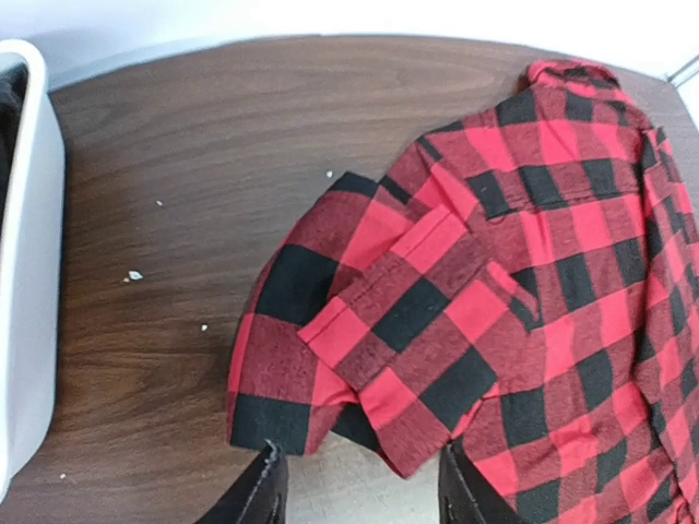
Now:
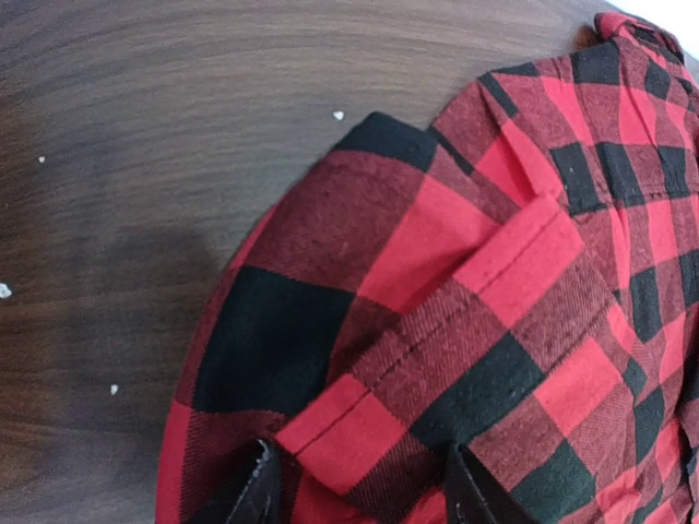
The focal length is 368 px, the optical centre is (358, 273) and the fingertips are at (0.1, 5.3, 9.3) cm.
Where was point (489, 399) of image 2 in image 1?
[416, 312]
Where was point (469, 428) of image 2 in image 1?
[406, 330]
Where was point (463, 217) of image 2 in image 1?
[394, 220]
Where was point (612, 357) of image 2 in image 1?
[497, 294]
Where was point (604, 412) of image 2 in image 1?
[497, 329]
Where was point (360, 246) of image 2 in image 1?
[341, 234]
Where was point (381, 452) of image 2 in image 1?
[355, 341]
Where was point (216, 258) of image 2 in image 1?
[266, 253]
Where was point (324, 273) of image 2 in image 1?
[323, 247]
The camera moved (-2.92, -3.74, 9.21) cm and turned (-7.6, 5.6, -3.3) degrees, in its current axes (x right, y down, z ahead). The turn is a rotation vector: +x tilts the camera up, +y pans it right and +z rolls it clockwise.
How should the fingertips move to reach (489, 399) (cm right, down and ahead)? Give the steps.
Same point in image 1: (416, 312)
Lens distortion: too large to triangulate
Depth by eye ≈ 8.9 cm
Right of the camera ≈ 3.5 cm
Down from the camera ≈ 3.4 cm
Offset = (right, down, depth) − fingertips = (3.5, 3.4, 8.9) − (0.1, 5.3, 9.3) = (3.4, -1.9, -0.4) cm
Would the fingertips close on that exact spot? no
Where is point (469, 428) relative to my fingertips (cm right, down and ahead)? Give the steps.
Same point in image 1: (406, 330)
Lens distortion: too large to triangulate
Depth by eye ≈ 8.8 cm
Right of the camera ≈ 2.9 cm
Down from the camera ≈ 4.1 cm
Offset = (right, down, depth) − fingertips = (2.9, 4.1, 8.8) − (0.1, 5.3, 9.3) = (2.8, -1.2, -0.5) cm
Would the fingertips close on that exact spot? maybe
